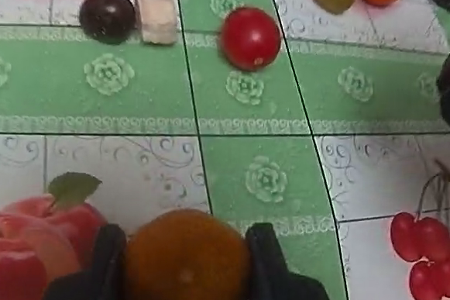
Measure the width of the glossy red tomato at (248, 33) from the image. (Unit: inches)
1.2
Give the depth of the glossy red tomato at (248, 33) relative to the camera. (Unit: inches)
8.8
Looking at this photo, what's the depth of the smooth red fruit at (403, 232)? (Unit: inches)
8.4
